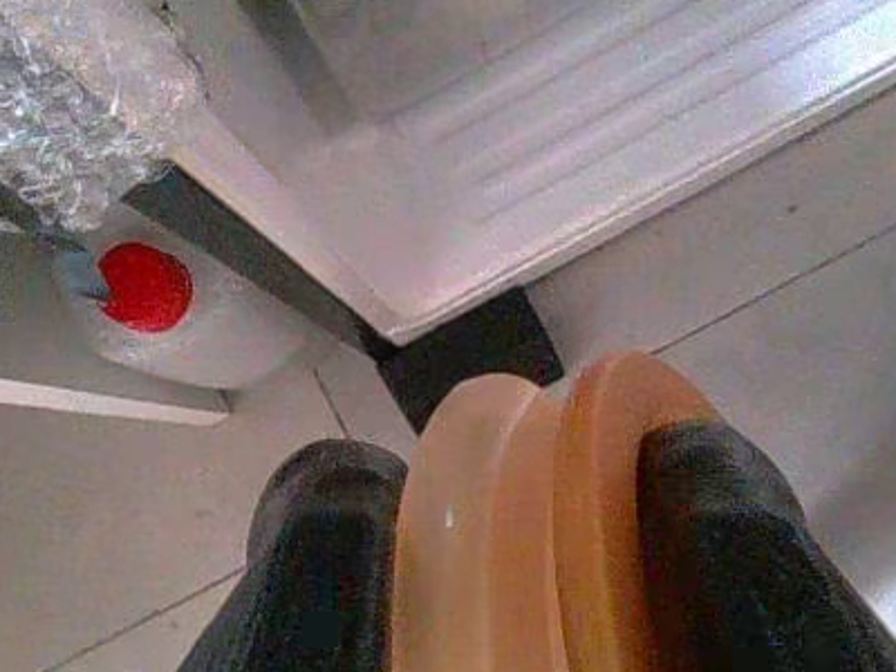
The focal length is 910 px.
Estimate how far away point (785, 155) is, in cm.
62.3
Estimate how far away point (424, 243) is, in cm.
55.6
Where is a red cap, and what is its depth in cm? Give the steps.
Position in the image: (148, 285)
Opposite edges: (145, 245), (145, 330)
Apparent size = 330 - 245 = 85 px
True size ≈ 4.1 cm
Depth = focal length * true size / apparent size = 910 * 4.1 / 85 = 43.9 cm
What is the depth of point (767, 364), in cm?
62.9
